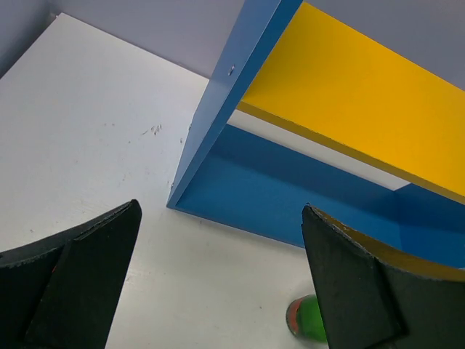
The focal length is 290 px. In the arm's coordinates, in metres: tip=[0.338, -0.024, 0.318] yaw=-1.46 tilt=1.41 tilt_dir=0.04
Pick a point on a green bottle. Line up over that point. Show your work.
Green bottle: at (304, 320)
Spot straight below the gripper: (141, 288)
Error right in the picture ≈ 0.226 m
Error up in the picture ≈ -0.036 m
Picture right, in the arm's axes = (cos(yaw), sin(yaw)) = (cos(-1.46), sin(-1.46)) = (0.111, -0.994)
Picture up, in the arm's axes = (-sin(yaw), cos(yaw)) = (0.994, 0.111)
Move = error right × picture right + error up × picture up = 0.226 × (0.111, -0.994) + (-0.036) × (0.994, 0.111) = (-0.011, -0.229) m
Goal = tip + move = (0.338, -0.024) + (-0.011, -0.229) = (0.327, -0.253) m
Length of the move = √((-0.011)² + (-0.229)²) = 0.229 m
Lined up to begin with (within 0.02 m)? 0.229 ≥ 0.02, so no
